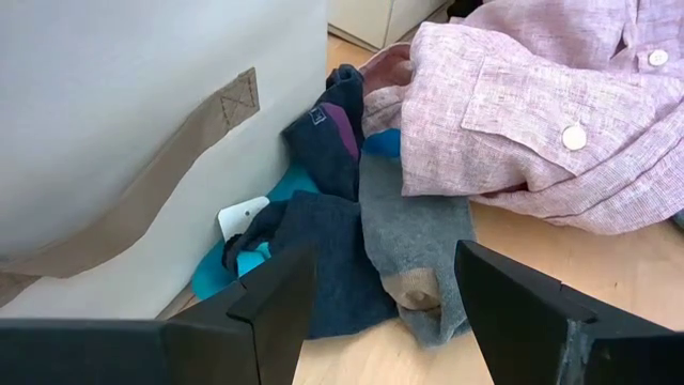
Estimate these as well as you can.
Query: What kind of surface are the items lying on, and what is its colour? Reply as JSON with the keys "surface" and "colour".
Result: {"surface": "smooth, wood-like floor", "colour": "light brown"}
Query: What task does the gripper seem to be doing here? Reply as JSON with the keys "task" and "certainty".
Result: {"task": "picking up clothes, perhaps to put them in the white fabric container beside them", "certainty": "likely, but not certain from one image"}
Query: Could you estimate how far the spot at [25, 156] is from the camera? Reply in plain English.
Result: The spot at [25, 156] has a depth from the camera of 104 millimetres.
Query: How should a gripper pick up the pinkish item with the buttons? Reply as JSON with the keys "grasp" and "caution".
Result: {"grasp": "pinch a raised fold of the fabric and lift gently", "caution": "avoid pulling on the buttons or snagging neighbouring items"}
Query: What's the distance to the small white tag located at [241, 217] from the camera position? Reply in plain English.
Result: From the look of it, the small white tag located at [241, 217] is 220 millimetres from the camera.
